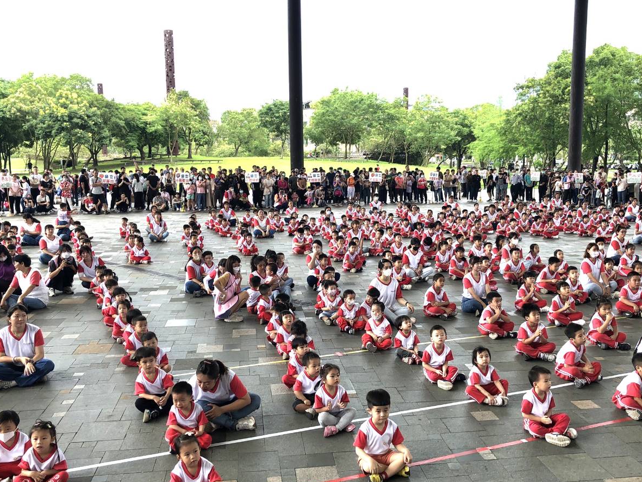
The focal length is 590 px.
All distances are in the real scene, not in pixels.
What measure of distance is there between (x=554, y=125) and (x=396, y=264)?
21954 millimetres

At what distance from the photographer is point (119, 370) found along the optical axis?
265 inches

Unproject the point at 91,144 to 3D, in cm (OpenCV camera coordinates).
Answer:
(-1473, -620, 3880)

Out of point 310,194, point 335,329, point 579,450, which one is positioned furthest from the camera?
point 310,194

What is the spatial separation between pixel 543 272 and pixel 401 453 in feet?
21.0

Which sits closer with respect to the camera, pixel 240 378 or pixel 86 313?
pixel 240 378

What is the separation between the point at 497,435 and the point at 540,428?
0.37 metres

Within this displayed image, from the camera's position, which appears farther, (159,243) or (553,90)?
(553,90)

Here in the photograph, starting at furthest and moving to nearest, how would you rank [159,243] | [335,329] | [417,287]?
[159,243] → [417,287] → [335,329]

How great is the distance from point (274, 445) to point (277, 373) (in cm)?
166

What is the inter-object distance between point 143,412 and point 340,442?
1.92 m

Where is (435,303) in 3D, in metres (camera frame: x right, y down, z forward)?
(1.69, 0.92, 8.64)

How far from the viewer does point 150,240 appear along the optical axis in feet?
51.5

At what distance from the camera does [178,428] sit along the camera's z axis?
4.87 meters

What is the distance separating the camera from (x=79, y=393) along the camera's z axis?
6073 millimetres

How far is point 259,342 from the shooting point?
7682 millimetres

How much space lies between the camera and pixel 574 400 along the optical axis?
5725 millimetres

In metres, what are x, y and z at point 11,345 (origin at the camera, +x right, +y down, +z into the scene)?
(-3.25, 1.10, 6.35)

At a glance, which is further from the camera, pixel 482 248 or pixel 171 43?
pixel 171 43

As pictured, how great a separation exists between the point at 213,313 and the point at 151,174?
14620mm

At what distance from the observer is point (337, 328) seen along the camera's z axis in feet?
27.2

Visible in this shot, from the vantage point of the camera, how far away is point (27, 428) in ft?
17.6

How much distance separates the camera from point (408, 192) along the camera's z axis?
25.1 metres
